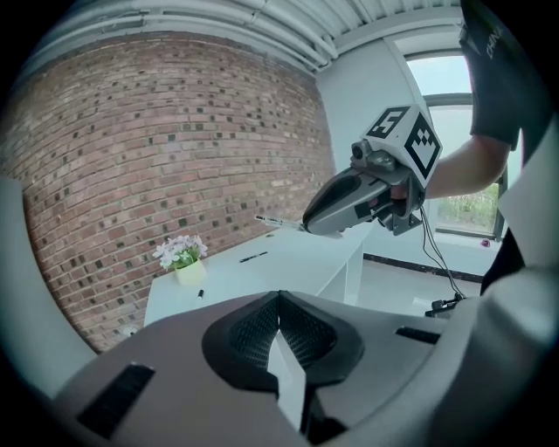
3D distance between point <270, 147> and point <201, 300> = 1.050 m
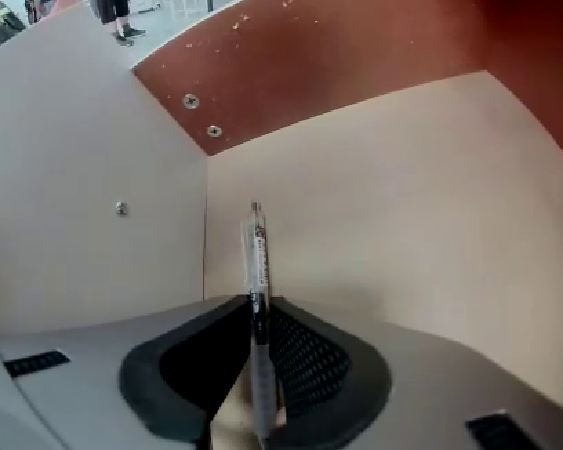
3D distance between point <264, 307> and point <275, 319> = 0.010 m
